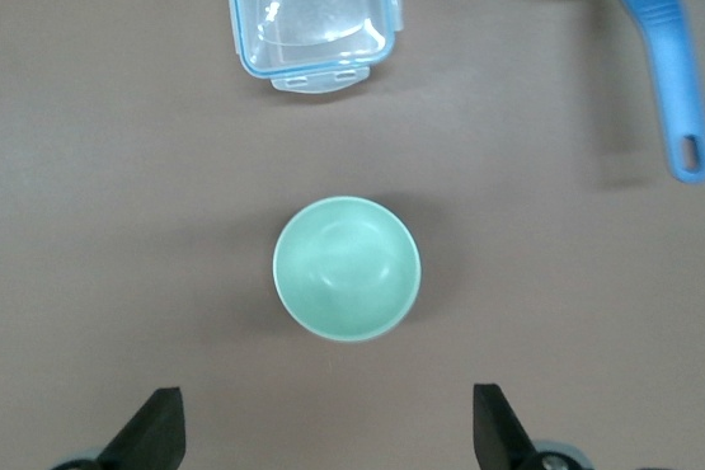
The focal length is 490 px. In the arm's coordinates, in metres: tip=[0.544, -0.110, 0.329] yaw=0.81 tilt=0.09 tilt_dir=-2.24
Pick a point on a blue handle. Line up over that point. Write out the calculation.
Blue handle: pixel (663, 48)
Where the gripper would land: (376, 236)
Offset right in the image ≈ 0.216 m
Offset up in the image ≈ 0.155 m
Image right, in the arm's axes = (cos(yaw), sin(yaw)) = (cos(0.81), sin(0.81)) = (0.689, 0.724)
Image up, in the arm's axes = (-sin(yaw), cos(yaw)) = (-0.724, 0.689)
Move = offset right × image right + offset up × image up = 0.216 × (0.689, 0.724) + 0.155 × (-0.724, 0.689) = (0.037, 0.263) m
Goal = tip + move = (0.544, -0.110) + (0.037, 0.263) = (0.581, 0.153) m
Distance to move = √(0.037² + 0.263²) = 0.266 m
Lined up already (within 0.02 m)? 0.266 ≥ 0.02, so no
